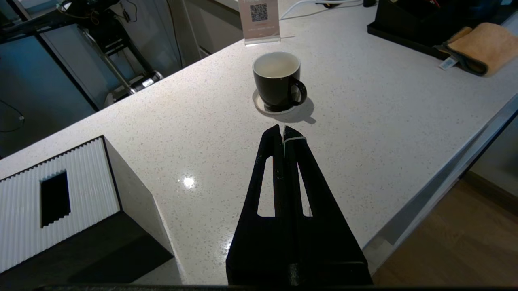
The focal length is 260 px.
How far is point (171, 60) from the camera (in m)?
1.846
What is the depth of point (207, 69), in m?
0.677
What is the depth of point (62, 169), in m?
0.317
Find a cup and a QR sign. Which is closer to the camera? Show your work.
Cup: at (276, 66), depth ≈ 53.2 cm
QR sign: at (260, 10), depth ≈ 67.5 cm
Compare the depths: 53.2 < 67.5
Closer to the camera: cup
